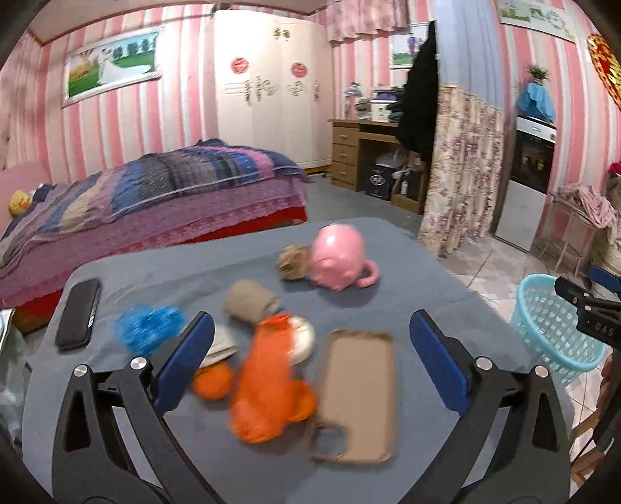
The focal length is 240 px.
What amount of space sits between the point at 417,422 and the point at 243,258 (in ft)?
1.114

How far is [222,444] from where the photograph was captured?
0.476ft

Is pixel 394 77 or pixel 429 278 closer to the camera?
pixel 429 278

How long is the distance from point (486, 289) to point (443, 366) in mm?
1301

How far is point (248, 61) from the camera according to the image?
6.378 feet

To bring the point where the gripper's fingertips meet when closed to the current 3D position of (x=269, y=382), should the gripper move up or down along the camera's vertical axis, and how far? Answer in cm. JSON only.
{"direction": "down", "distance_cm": 8.7}

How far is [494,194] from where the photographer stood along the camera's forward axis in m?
1.262

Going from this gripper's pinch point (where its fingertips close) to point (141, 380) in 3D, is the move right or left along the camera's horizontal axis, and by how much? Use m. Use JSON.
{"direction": "left", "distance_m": 0.055}

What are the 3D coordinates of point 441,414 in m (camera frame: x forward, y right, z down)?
(0.163, 0.126, 0.161)

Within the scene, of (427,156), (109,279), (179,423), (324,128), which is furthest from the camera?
(324,128)

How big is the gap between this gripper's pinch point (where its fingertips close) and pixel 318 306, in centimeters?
17.8

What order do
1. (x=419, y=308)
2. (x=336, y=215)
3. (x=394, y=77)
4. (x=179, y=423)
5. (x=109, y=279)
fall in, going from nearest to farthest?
(x=179, y=423) < (x=419, y=308) < (x=109, y=279) < (x=336, y=215) < (x=394, y=77)

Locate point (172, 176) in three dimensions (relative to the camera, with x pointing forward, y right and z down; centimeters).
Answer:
(97.4, -65.4, -33.6)

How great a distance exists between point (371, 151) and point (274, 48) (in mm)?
1665

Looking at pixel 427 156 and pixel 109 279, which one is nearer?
pixel 109 279

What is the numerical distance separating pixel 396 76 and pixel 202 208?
2381 mm

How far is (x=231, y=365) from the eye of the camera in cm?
22.4

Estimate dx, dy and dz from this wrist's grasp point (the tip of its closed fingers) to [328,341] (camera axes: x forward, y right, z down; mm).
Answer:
(119, 20, 70)

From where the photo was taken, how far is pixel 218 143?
6.920ft

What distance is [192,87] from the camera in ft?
7.119

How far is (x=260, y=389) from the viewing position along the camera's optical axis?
7.37 inches

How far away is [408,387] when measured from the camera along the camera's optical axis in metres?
0.196

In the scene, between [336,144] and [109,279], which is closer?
[109,279]

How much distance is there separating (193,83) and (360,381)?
3.219 metres

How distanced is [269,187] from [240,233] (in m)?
0.281

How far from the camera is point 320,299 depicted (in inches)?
12.36

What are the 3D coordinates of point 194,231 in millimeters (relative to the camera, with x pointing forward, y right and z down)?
(1056, -557, -74)
